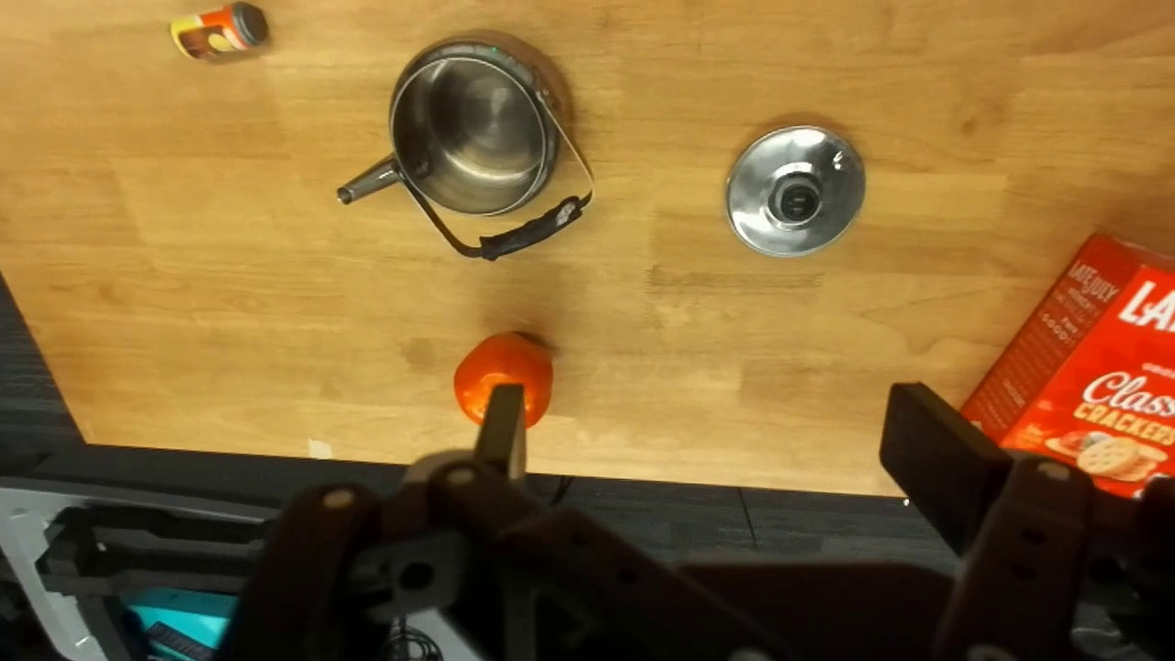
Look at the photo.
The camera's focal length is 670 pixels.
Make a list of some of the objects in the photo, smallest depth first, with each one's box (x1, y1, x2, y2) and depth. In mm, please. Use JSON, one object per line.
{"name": "red cracker box", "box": [962, 234, 1175, 497], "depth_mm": 453}
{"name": "silver metal lid", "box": [726, 126, 865, 257], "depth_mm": 473}
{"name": "silver metal kettle", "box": [337, 31, 594, 261], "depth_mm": 484}
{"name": "orange tomato", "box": [453, 332, 554, 428], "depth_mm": 519}
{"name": "teal plastic object", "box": [122, 588, 237, 661], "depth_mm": 1287}

